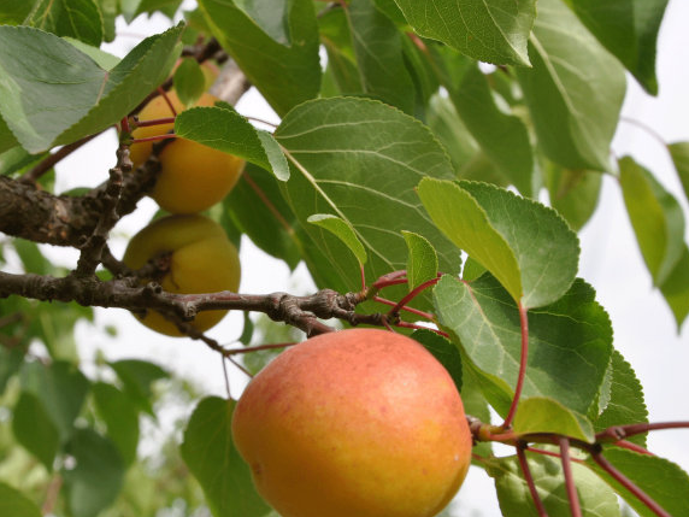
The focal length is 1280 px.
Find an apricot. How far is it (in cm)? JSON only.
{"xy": [353, 436], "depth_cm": 28.2}
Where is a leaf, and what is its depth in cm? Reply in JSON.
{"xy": [68, 83], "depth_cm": 31.2}
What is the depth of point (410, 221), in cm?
36.1
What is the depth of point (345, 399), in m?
0.29
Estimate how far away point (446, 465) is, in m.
0.29
